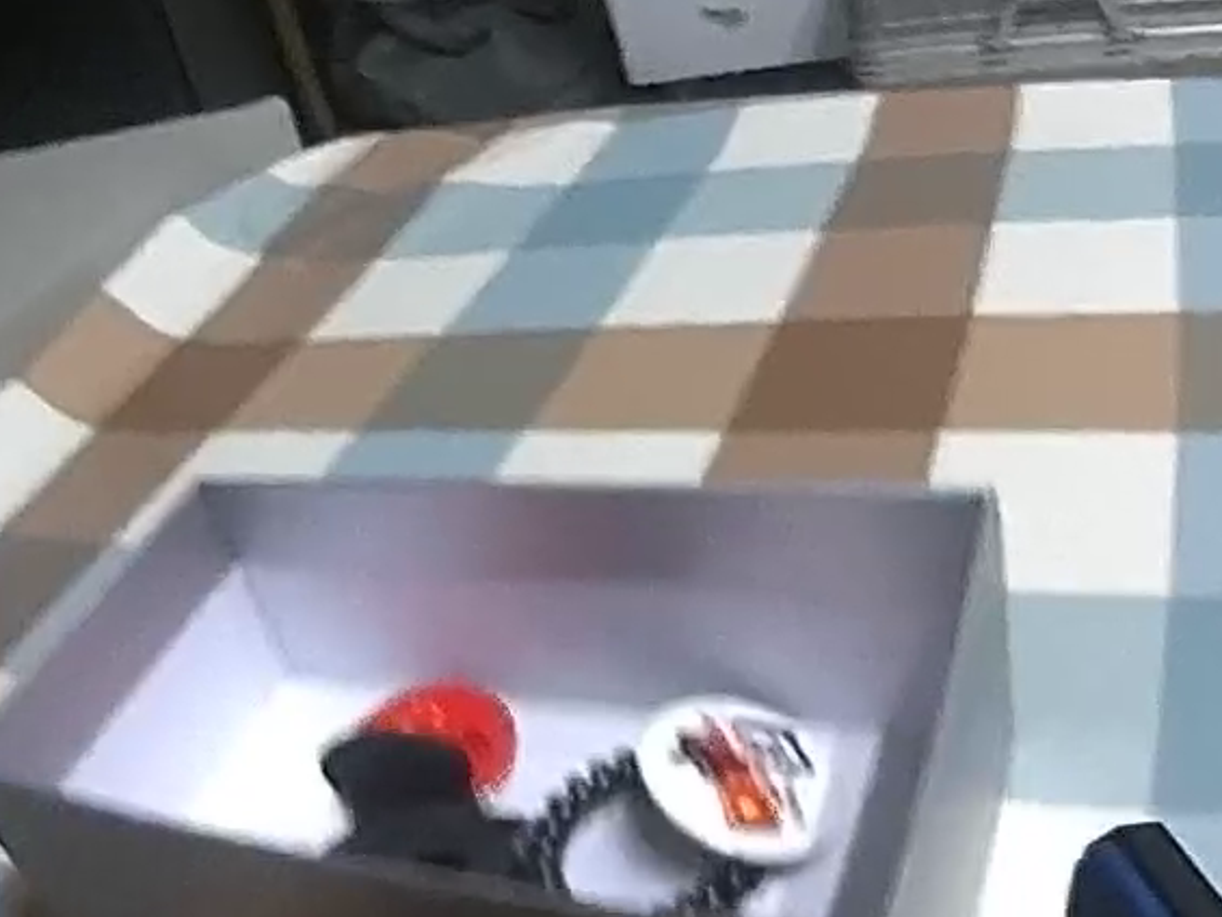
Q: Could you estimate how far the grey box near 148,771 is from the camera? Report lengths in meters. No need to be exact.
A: About 0.29 m from the camera.
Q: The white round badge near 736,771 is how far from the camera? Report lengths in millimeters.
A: Its depth is about 251 mm.
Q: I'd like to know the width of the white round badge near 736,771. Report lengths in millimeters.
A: My estimate is 37 mm.
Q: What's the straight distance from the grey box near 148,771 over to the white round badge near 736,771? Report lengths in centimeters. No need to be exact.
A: Straight line: 13 cm.
